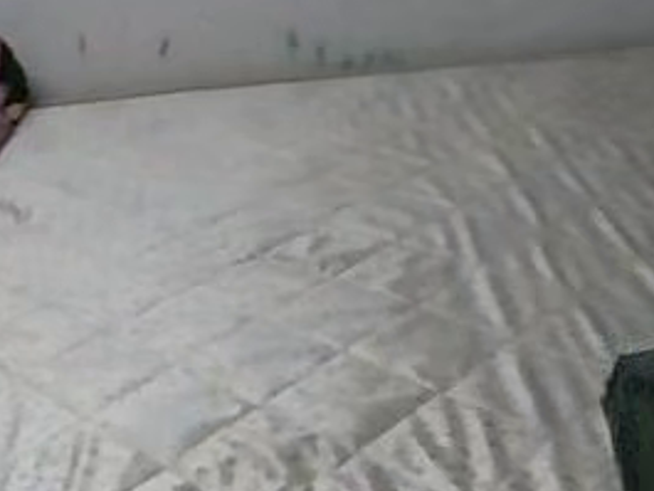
Determine the distance from the point at (x=405, y=87) to the point at (x=514, y=230). (Unit: m) Answer: 0.450 metres.
In this image, is the point at (x=470, y=102) over 2 metres away from the camera? (Y/N) Answer: N.
Camera distance of the point at (x=531, y=280), in m? Answer: 0.906 metres.
Is it the case that the point at (x=405, y=87) is closer to the camera than the point at (x=289, y=376)? (Y/N) Answer: N.
What is the distance between the camera and the point at (x=238, y=161), in m? Answer: 1.201 metres.
If I'm looking through this camera, how far away is the point at (x=514, y=230), in m? Answer: 0.991 metres.
Work out how far the point at (x=289, y=376) is from the point at (x=470, y=102). (Unit: m) Answer: 0.637 metres.
